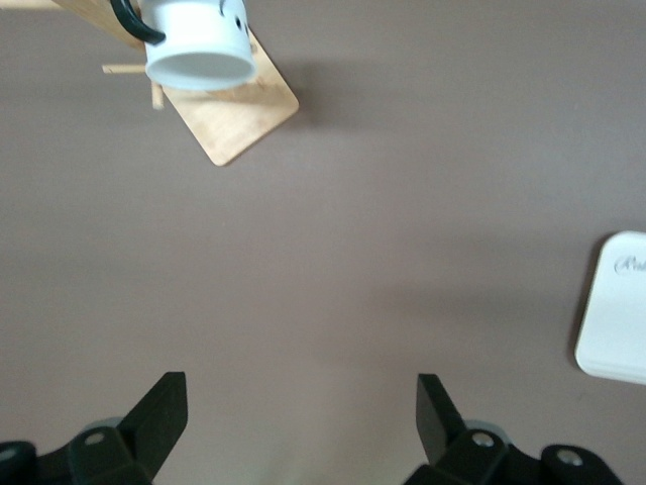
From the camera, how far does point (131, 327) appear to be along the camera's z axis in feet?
2.194

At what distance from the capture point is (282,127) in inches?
23.40

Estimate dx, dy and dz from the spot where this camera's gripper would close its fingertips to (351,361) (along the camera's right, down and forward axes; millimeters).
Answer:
(52, 124, 474)

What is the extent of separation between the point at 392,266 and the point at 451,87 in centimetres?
27.6

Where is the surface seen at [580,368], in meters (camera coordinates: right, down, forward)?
(0.391, 0.186, 0.595)

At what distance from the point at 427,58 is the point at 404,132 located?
109mm

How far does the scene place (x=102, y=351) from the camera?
681 millimetres

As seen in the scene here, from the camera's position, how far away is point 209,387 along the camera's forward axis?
26.40 inches

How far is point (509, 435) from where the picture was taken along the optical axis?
630 mm

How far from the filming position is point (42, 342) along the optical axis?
0.690 meters

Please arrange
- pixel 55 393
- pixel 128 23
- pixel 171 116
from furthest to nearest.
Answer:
pixel 55 393 > pixel 171 116 > pixel 128 23

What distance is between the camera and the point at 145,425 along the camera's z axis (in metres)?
0.116

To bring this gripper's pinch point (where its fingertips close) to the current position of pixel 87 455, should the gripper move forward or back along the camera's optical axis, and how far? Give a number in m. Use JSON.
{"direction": "back", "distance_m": 0.068}

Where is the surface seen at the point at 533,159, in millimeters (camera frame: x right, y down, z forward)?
(301, -127, 564)

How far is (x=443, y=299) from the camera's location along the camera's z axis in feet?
1.993

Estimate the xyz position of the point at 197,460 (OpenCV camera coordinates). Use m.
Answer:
(-0.231, 0.382, 0.695)

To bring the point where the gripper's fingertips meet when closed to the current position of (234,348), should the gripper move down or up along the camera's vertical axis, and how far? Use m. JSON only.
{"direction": "down", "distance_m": 0.107}

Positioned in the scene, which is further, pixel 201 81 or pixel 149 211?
pixel 149 211

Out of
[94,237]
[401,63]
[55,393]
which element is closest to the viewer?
[401,63]

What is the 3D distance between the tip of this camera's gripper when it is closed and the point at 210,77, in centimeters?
32.5

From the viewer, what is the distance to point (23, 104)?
2.061 ft

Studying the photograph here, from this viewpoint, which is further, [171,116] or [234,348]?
[234,348]

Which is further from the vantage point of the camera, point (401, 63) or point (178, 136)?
point (178, 136)

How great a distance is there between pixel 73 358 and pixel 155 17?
0.624 metres

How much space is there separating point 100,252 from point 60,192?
11.8cm

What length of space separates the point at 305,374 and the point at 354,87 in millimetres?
459

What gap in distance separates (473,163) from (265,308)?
0.392 m
